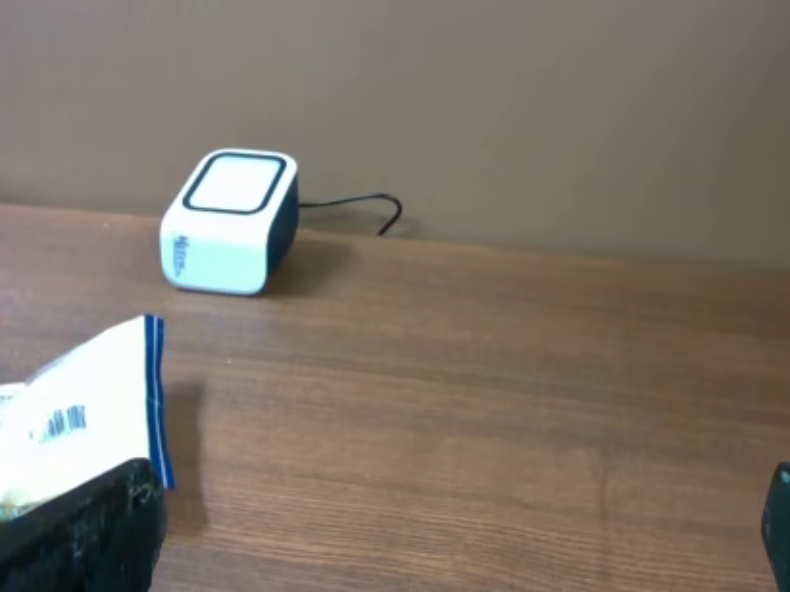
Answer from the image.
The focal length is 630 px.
Q: If the image is covered over from the bottom upward, is the white barcode scanner hidden before the printed barcode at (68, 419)?
1: yes
2: no
A: 2
Q: With +z pointing forward from the camera, does the white barcode scanner have the greater z coordinate compared with the printed barcode?
1: no
2: yes
A: 2
Q: If the photo is rotated 90 degrees clockwise, which ends up farther right: the white barcode scanner or the printed barcode?
1: the white barcode scanner
2: the printed barcode
A: 1
Q: With the gripper at the image centre, which of its sides is more likely to bump the white barcode scanner, left or right?
1: right
2: left
A: 2
Q: If a torch held at the camera lights two identical objects, which ends up lit more weakly, the white barcode scanner or the printed barcode?
1: the printed barcode
2: the white barcode scanner
A: 2
Q: If only the right half of the picture were kept, would the white barcode scanner be cropped out?
1: yes
2: no
A: 1
